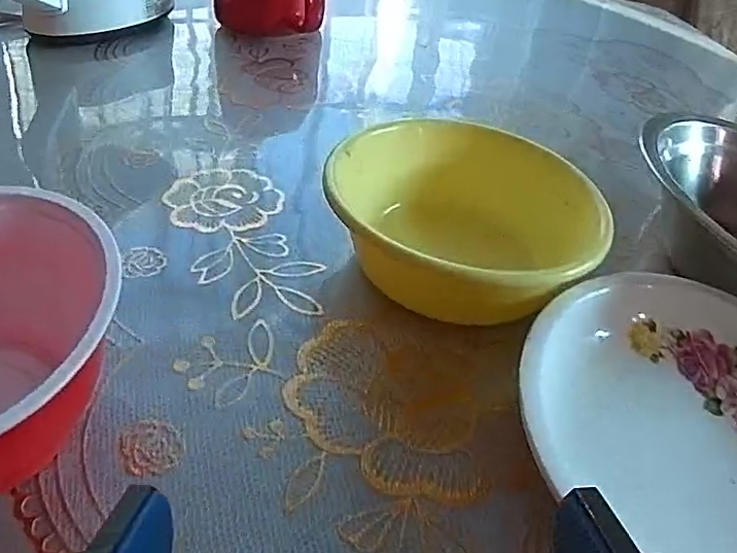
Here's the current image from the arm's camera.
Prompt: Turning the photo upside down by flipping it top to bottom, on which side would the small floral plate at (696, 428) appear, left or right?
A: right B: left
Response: A

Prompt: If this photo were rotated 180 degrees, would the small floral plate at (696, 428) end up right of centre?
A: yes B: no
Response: B

